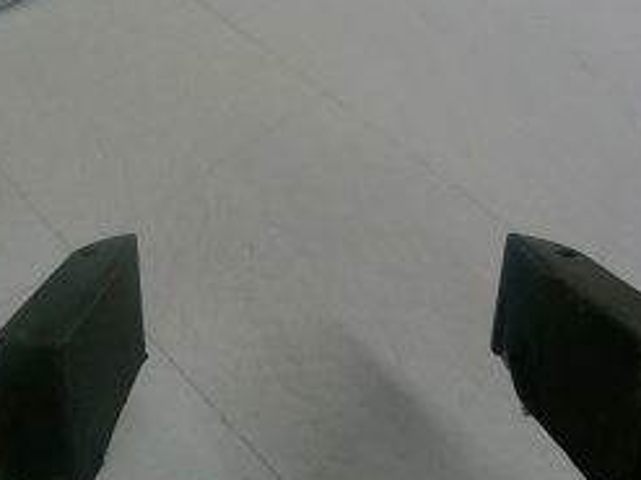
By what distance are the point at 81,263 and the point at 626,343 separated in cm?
7.2

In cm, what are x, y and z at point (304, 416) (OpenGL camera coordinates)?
(-0.4, -3.9, -12.4)

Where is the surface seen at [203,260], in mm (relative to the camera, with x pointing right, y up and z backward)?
(-30, -5, -140)

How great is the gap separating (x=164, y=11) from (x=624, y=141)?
15.9 centimetres

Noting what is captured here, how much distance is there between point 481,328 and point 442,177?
0.157ft

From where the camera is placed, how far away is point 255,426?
0.12 metres

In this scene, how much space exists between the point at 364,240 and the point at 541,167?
6.5cm

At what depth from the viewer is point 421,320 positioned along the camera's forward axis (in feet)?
0.47

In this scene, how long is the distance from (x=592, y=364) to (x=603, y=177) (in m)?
0.12

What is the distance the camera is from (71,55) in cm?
17.2

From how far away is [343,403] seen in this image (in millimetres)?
127

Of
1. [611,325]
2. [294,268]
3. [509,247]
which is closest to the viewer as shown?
[611,325]

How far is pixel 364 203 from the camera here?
0.522 feet

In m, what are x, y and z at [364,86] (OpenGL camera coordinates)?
(0.014, 0.050, -0.186)

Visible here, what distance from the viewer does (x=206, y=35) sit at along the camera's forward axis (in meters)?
0.19

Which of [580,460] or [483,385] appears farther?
[483,385]

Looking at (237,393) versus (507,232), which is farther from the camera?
(507,232)

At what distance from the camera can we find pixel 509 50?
8.23 inches

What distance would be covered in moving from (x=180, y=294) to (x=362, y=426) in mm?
52

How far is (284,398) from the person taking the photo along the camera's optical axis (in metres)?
0.12

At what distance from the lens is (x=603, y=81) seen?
0.21 meters

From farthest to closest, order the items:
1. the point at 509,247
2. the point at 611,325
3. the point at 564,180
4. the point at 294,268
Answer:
the point at 564,180 → the point at 294,268 → the point at 509,247 → the point at 611,325

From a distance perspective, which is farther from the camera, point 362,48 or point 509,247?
point 362,48
